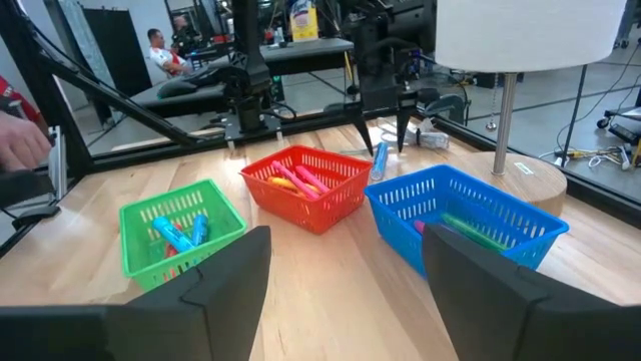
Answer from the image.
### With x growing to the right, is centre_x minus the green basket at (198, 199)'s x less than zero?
no

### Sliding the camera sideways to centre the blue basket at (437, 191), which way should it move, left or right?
right

